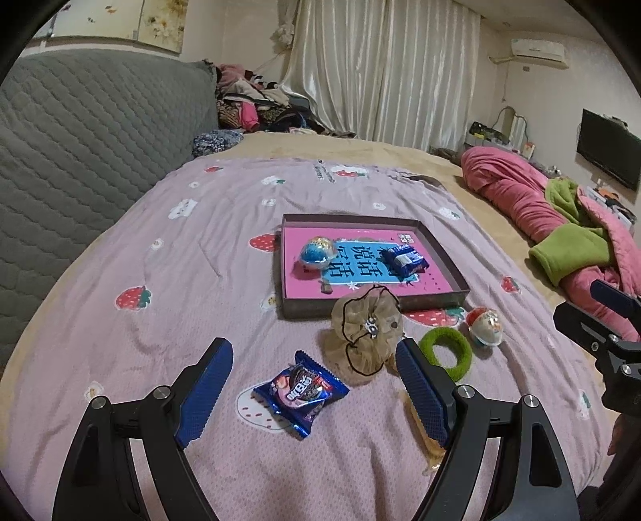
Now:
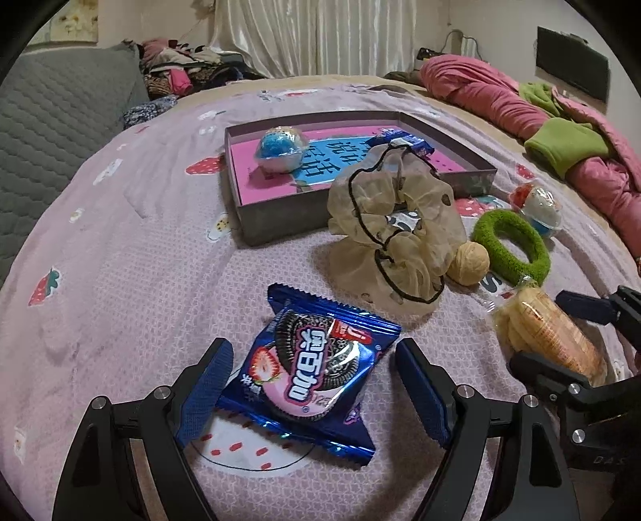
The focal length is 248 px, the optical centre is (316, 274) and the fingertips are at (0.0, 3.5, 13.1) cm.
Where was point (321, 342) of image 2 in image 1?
[308, 382]
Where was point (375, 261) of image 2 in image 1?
[346, 349]
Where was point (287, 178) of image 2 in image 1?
[318, 275]
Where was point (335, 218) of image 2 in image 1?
[333, 321]
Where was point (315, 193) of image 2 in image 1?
[329, 300]
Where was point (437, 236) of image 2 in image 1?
[383, 343]
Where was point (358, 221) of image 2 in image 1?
[342, 328]
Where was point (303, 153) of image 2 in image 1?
[332, 257]
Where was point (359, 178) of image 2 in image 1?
[351, 303]
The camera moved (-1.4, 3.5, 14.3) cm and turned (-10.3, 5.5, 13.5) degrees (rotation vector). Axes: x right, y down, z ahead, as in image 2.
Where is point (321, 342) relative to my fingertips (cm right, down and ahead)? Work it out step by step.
Match in image 1: (308, 382)
Lens distortion: small
Without the rotation = (308, 382) rotated by (10.3, -5.5, -13.5) degrees = (304, 335)
Disparity in x = 304 - 321 = -17 px
Pixels from centre = 304 - 316 = -12 px
Depth = (focal length · move right - pixels from centre · move ahead) / disparity = (248 · (-1.4) - (-12) · 14.3) / (-17) = (-347.2 - (-171.6)) / (-17) = -175.6 / (-17) = 10.3 cm
Right of the camera = (x - centre x) · depth / focal length = (321 - 316) · 10.3 / 248 = 0.2 cm
Down from the camera = (y - centre y) · depth / focal length = (342 - 274) · 10.3 / 248 = 2.8 cm
Offset = (right, down, depth) - fingertips = (0.2, 2.8, 10.3) - (0.0, 3.5, 13.1) = (0.2, -0.7, -2.8) cm
Between the fingers? maybe
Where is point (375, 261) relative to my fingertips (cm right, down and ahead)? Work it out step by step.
Match in image 1: (346, 349)
Lens distortion: small
Without the rotation = (346, 349) rotated by (10.3, -5.5, -13.5) degrees = (332, 296)
Disparity in x = 332 - 375 = -43 px
Pixels from centre = 332 - 316 = 16 px
Depth = (focal length · move right - pixels from centre · move ahead) / disparity = (248 · (-1.4) - 16 · 14.3) / (-43) = (-347.2 - 228.8) / (-43) = -576 / (-43) = 13.4 cm
Right of the camera = (x - centre x) · depth / focal length = (375 - 316) · 13.4 / 248 = 3.2 cm
Down from the camera = (y - centre y) · depth / focal length = (261 - 274) · 13.4 / 248 = -0.7 cm
Offset = (right, down, depth) - fingertips = (3.2, -0.7, 13.4) - (0.0, 3.5, 13.1) = (3.2, -4.2, 0.3) cm
Between the fingers? no
